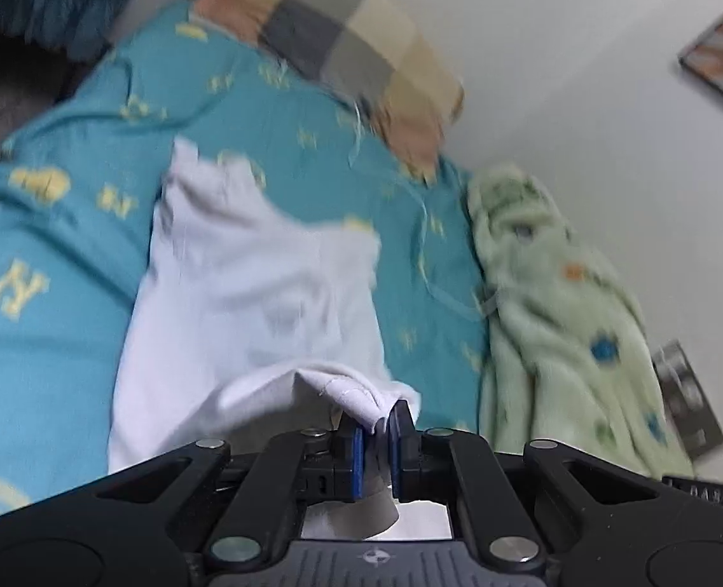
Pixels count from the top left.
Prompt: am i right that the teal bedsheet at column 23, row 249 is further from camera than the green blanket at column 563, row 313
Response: no

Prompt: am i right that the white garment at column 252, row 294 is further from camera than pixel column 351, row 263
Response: no

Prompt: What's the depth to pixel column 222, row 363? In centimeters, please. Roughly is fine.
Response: 38 centimeters

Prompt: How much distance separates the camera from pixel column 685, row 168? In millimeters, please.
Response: 962 millimeters

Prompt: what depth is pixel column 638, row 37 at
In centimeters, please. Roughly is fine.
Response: 119 centimeters

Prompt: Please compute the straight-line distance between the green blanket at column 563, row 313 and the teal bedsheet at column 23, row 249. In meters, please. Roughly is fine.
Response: 0.71 meters

